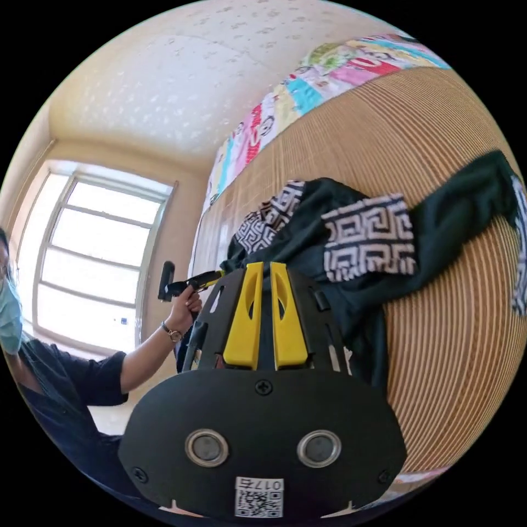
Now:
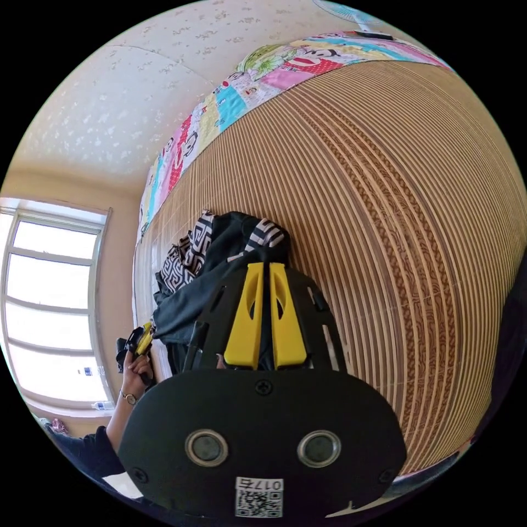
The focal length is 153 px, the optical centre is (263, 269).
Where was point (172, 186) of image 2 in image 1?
[250, 159]
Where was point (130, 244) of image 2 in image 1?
[195, 214]
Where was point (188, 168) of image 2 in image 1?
[268, 144]
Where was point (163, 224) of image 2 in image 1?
[239, 192]
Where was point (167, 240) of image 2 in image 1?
[244, 205]
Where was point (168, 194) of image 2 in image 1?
[245, 166]
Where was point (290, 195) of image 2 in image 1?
[380, 168]
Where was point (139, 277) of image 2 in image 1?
[204, 240]
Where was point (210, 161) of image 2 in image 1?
[295, 138]
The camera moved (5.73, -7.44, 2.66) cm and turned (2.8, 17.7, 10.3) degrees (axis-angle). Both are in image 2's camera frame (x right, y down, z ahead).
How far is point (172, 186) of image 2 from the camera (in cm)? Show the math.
Same point in image 1: (250, 159)
Lens distortion: too large to triangulate
Depth by eye ≈ 49.5 cm
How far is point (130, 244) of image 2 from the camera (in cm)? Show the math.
Same point in image 1: (195, 214)
Lens distortion: too large to triangulate
Depth by eye ≈ 108.6 cm
